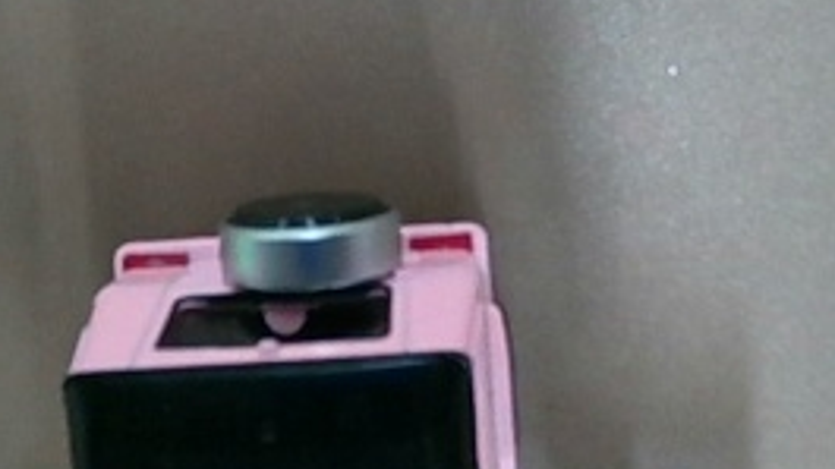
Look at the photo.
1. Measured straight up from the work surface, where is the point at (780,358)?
approximately 0.0 cm
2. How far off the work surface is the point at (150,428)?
approximately 5.3 cm
